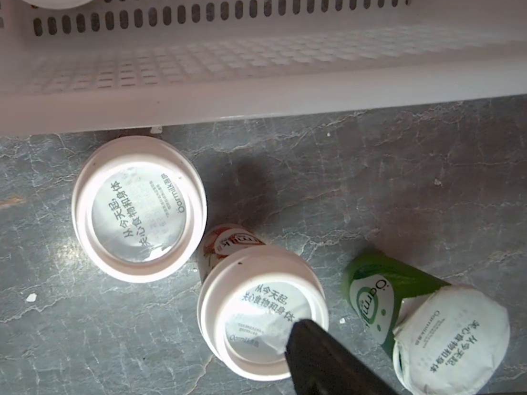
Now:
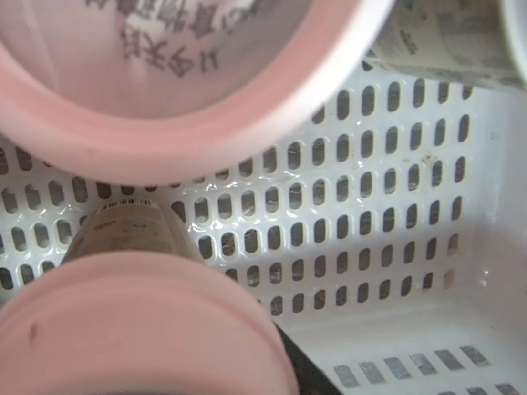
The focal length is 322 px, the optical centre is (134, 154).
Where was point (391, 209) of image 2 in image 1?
out of view
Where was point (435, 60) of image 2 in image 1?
out of view
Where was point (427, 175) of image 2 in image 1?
out of view
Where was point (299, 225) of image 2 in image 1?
out of view
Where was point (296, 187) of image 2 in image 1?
out of view
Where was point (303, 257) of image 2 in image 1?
out of view
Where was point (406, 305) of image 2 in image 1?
[380, 14]
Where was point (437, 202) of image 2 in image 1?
out of view
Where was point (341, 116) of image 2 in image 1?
out of view
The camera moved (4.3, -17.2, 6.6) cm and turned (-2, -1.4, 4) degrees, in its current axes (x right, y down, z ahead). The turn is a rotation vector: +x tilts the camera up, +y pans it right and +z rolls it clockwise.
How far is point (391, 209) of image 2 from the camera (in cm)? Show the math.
Same point in image 1: out of view, so can't triangulate
Depth by eye ≈ 13.3 cm
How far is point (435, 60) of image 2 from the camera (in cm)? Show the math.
Same point in image 1: out of view, so can't triangulate
Depth by eye ≈ 8.3 cm
